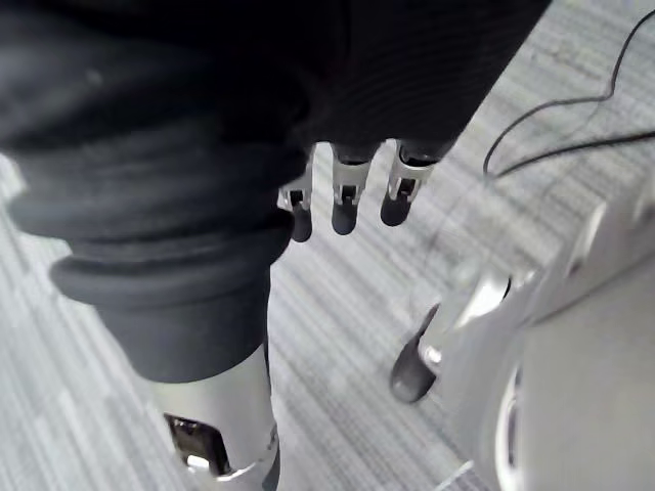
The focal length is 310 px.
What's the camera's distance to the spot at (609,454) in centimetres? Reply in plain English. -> Looking through the camera, the spot at (609,454) is about 12.7 centimeters away.
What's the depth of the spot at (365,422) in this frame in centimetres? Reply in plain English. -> The spot at (365,422) sits 54.6 centimeters from the camera.
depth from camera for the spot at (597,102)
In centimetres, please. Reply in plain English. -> The depth of the spot at (597,102) is 55.2 centimeters.
